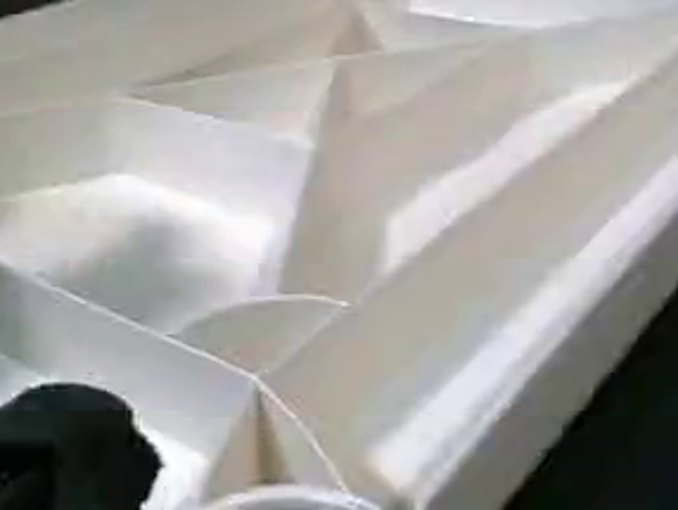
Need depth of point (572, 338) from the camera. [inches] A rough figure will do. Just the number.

9

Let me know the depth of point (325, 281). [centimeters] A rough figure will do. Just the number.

30

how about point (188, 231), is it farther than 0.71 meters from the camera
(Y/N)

N

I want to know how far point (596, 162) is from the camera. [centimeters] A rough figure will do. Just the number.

35

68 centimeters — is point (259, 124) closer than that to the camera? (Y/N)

Y

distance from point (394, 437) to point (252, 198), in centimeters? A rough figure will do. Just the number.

15

